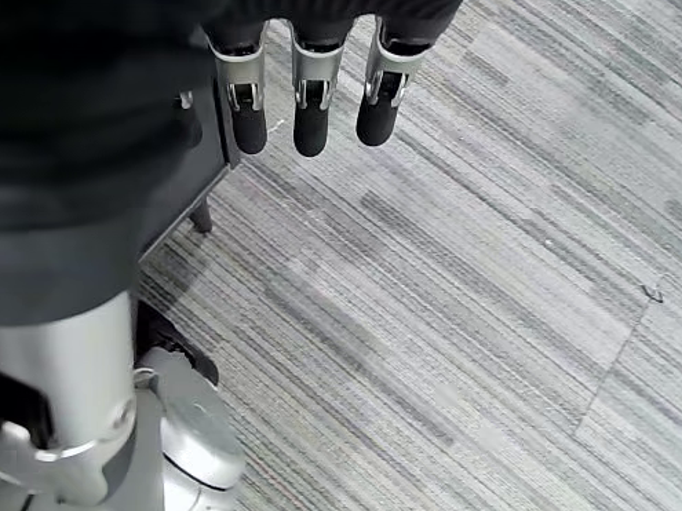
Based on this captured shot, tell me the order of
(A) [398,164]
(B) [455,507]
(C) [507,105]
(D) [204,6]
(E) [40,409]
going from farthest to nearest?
(C) [507,105], (A) [398,164], (B) [455,507], (E) [40,409], (D) [204,6]

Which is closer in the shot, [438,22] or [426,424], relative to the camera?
[438,22]

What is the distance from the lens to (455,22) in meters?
0.77

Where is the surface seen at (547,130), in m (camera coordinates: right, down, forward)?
(0.329, -0.203, 0.752)

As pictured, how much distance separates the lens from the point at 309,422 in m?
0.58

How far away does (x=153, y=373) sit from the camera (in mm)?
333

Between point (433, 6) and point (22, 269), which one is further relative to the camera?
point (433, 6)

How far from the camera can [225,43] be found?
12.4 centimetres

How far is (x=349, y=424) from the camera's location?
59.0 cm

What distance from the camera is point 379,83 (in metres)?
0.14

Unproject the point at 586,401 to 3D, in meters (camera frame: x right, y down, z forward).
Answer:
(0.337, 0.203, 0.659)

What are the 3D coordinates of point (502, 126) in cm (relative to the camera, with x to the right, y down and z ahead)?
(25.6, -20.9, 74.0)

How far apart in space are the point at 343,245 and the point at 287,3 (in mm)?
575

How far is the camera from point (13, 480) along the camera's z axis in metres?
0.14

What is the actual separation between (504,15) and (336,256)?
1.721 feet

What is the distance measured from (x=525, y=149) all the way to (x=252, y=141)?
647mm

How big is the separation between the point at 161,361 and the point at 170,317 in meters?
0.23

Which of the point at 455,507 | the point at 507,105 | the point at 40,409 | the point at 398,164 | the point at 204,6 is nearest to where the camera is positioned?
the point at 204,6

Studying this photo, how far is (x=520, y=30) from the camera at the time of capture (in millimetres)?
787

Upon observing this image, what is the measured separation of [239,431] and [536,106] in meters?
0.68

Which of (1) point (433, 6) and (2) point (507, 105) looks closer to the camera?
(1) point (433, 6)

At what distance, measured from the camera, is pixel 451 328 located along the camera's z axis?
0.65 meters

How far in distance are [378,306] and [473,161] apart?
281mm
